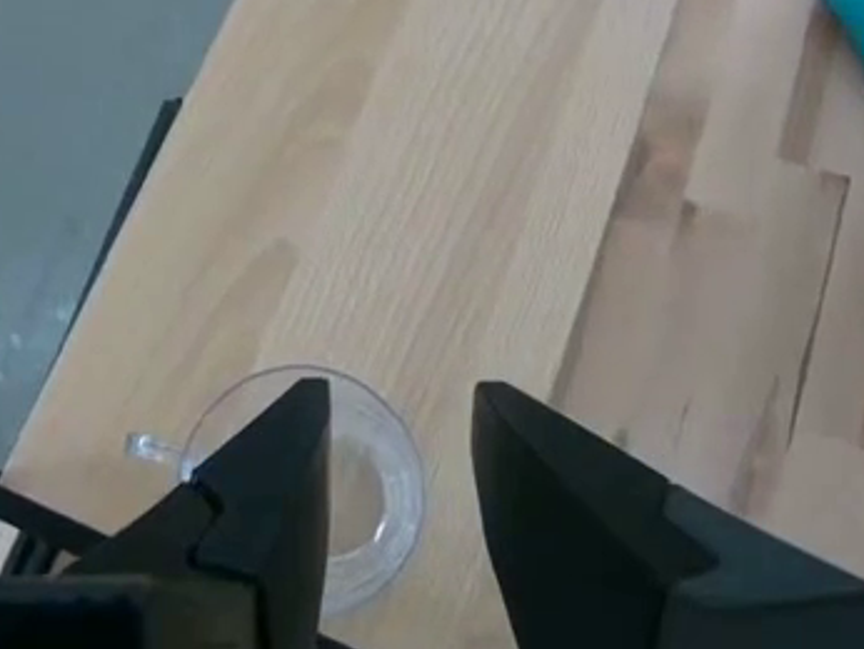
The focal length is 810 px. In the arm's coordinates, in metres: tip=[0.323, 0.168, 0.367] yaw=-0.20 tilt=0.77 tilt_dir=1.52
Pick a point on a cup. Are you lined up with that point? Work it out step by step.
Cup: pixel (375, 463)
Going straight down, the gripper lands at: (439, 546)
Offset right in the image ≈ -0.022 m
Offset up in the image ≈ 0.030 m
Image right, in the arm's axes = (cos(yaw), sin(yaw)) = (cos(-0.20), sin(-0.20)) = (0.980, -0.199)
Image up, in the arm's axes = (-sin(yaw), cos(yaw)) = (0.199, 0.980)
Move = offset right · image right + offset up · image up = -0.022 · (0.980, -0.199) + 0.030 · (0.199, 0.980) = (-0.016, 0.034) m
Goal = tip + move = (0.323, 0.168) + (-0.016, 0.034) = (0.307, 0.202) m
Length of the move = √((-0.016)² + 0.034²) = 0.038 m
Lined up (within 0.02 m)? 0.038 ≥ 0.02, so no
